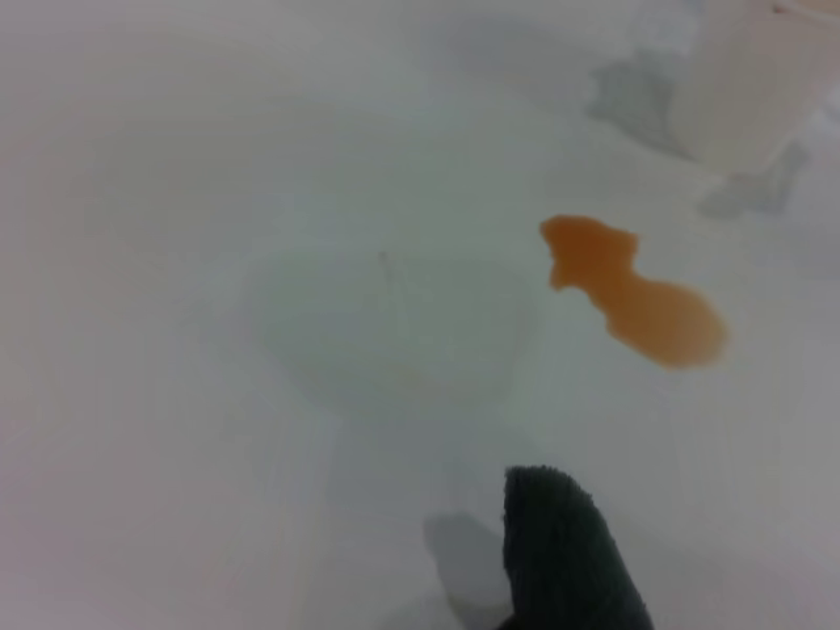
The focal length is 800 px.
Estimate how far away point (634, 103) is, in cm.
37.3
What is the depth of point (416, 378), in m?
0.261
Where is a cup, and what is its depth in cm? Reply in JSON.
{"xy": [768, 79], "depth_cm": 31.0}
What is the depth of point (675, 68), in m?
0.396
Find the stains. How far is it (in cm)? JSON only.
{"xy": [633, 306], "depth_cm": 29.6}
